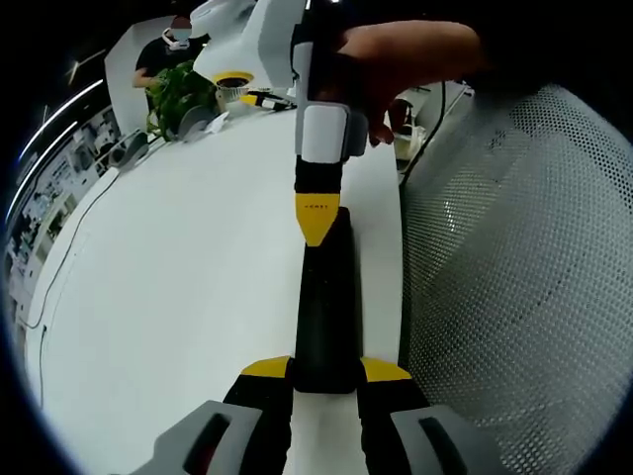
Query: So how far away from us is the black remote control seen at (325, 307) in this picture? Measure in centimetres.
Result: 12.8 cm or so.
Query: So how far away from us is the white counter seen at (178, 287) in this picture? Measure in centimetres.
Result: 15.5 cm or so.
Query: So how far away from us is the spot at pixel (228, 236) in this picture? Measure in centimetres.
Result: 18.9 cm or so.
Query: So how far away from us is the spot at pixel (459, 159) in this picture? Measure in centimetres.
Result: 13.8 cm or so.
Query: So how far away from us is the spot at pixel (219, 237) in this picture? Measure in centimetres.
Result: 18.8 cm or so.
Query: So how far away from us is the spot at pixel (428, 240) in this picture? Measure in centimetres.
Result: 15.9 cm or so.
